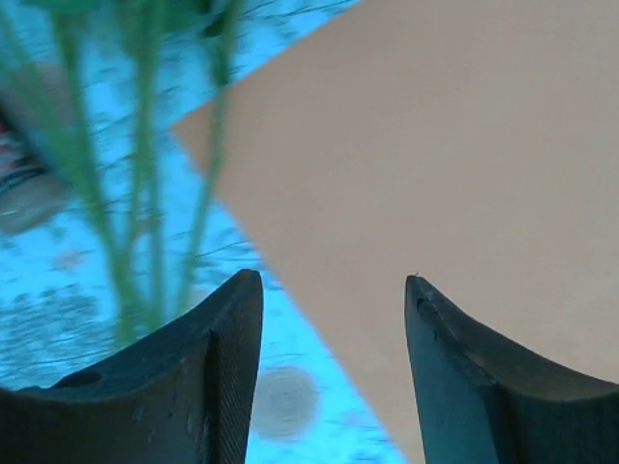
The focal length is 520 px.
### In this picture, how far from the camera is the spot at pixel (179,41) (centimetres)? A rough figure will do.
29cm or so.

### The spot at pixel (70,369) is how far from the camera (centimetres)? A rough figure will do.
About 30cm from the camera.

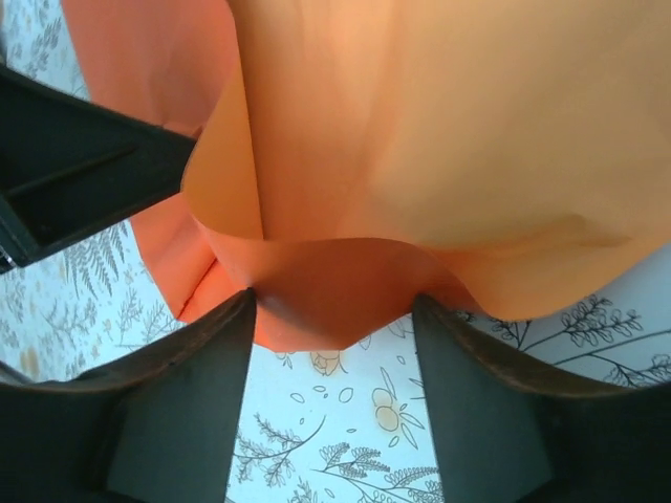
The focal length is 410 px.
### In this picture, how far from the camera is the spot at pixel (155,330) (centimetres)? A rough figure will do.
28cm or so.

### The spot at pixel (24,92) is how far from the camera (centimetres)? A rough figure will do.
About 15cm from the camera.

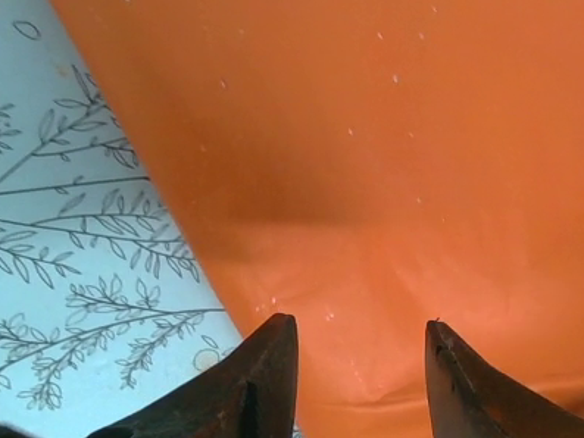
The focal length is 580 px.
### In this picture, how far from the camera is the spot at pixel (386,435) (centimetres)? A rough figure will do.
23cm or so.

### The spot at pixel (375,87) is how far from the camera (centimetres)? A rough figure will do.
About 20cm from the camera.

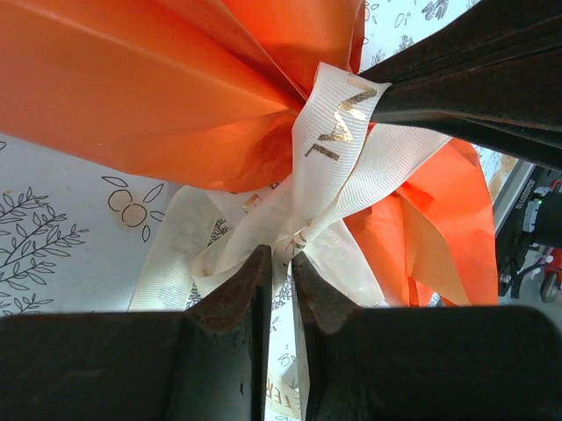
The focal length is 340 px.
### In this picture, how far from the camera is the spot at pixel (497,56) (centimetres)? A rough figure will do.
7cm or so.

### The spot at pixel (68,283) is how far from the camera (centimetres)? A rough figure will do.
About 13cm from the camera.

